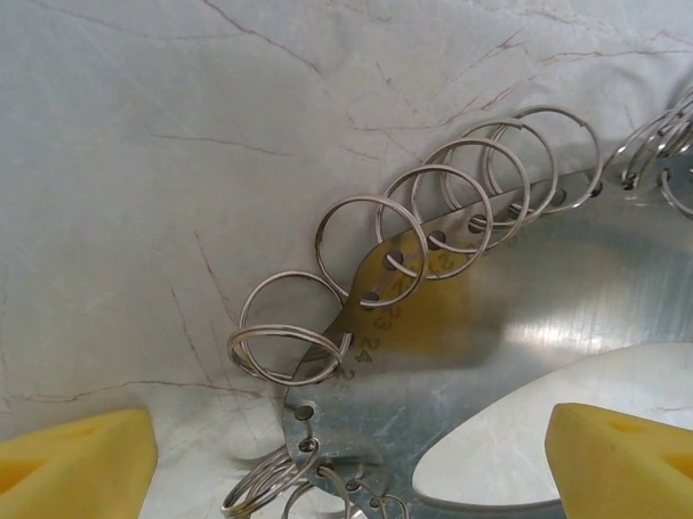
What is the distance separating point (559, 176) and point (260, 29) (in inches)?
2.77

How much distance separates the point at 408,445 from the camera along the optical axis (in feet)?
0.36

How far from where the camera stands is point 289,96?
81mm

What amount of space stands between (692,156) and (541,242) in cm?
4.5

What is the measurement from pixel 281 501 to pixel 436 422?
0.04 metres

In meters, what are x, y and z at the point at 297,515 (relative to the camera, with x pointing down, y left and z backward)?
(0.062, 0.012, -0.108)

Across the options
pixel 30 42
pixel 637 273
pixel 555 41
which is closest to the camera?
pixel 30 42

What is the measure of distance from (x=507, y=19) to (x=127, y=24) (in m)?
0.07

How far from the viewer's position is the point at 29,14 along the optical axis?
68 millimetres

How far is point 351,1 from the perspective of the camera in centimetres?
7.9

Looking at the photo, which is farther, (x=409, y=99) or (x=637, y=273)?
(x=637, y=273)

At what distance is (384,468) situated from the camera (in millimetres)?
111

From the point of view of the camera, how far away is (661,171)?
0.352 feet

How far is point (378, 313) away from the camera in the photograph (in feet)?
0.32

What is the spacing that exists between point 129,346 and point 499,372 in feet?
0.28

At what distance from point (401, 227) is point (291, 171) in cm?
2.5

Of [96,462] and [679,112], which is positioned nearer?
[96,462]

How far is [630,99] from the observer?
10.0 centimetres

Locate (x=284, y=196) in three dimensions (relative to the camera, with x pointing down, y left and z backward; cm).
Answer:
(-1.2, 1.2, -8.6)

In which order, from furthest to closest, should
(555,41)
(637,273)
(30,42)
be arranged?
(637,273), (555,41), (30,42)

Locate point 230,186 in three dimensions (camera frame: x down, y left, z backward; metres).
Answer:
(-0.013, 0.021, -0.083)

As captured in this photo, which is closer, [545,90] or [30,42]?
[30,42]

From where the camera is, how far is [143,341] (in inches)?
3.40
